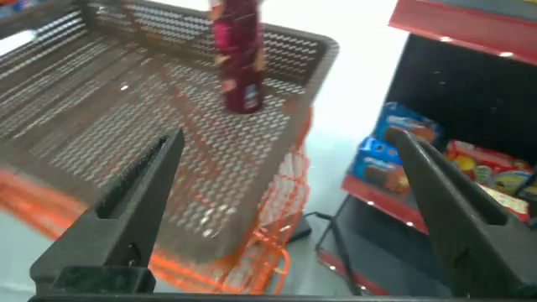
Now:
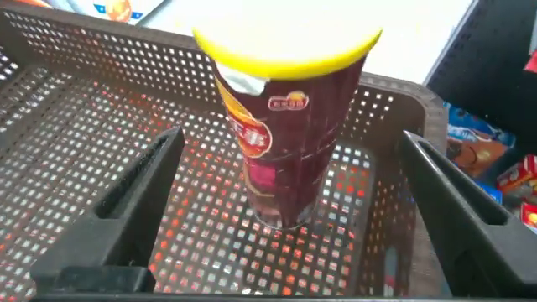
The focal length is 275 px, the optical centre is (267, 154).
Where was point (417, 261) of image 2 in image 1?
[301, 100]
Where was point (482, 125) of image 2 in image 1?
[417, 116]
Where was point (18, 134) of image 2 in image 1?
[79, 65]
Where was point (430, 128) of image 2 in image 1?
[328, 55]
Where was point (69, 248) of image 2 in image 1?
on the gripper
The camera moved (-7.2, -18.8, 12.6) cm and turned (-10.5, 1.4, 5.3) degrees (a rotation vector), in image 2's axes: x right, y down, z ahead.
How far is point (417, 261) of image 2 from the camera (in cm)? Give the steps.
Same point in image 1: (301, 100)
Lens distortion: small
With the camera's turn undone = (301, 100) rotated by (10.5, -1.4, -5.3) degrees = (288, 43)
Parallax in y = 43 - 261 = -218 px
Pixels from centre = 43 - 154 = -111 px
Depth = (focal length * move down - pixels from centre * move ahead) / parallax = (275 * (-18.8) - (-111) * 12.6) / (-218) = (-5170 - (-1398.6)) / (-218) = -3771.4 / (-218) = 17.3 cm
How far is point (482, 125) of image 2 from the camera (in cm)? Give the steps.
Same point in image 1: (417, 116)
Lens distortion: small
With the camera's turn undone = (417, 116) rotated by (10.5, -1.4, -5.3) degrees = (409, 49)
Parallax in y = 49 - 125 = -76 px
Pixels from centre = 49 - 154 = -105 px
Depth = (focal length * move down - pixels from centre * move ahead) / parallax = (275 * (-18.8) - (-105) * 12.6) / (-76) = (-5170 - (-1323)) / (-76) = -3847 / (-76) = 50.6 cm
